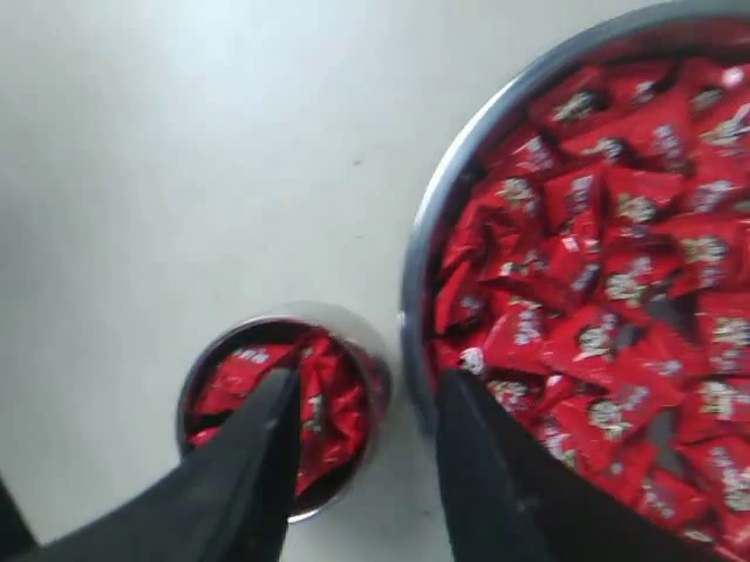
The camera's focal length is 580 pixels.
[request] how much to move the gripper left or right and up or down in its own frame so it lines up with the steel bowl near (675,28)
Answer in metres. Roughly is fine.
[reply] Shift 0.12 m to the right and 0.08 m up.
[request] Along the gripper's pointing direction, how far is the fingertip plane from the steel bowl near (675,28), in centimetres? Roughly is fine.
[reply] Close to 14 cm.
